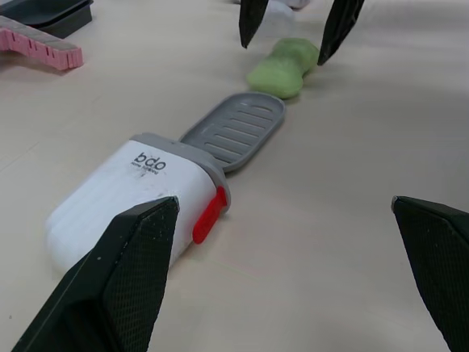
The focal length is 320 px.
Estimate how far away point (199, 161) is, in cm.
16.9
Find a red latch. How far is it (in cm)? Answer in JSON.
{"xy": [218, 203], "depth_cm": 17.1}
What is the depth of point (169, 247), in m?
0.094
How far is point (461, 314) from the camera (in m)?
0.070
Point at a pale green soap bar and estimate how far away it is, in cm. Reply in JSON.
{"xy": [278, 74], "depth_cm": 26.9}
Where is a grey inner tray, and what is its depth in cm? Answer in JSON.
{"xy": [234, 131], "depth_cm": 24.2}
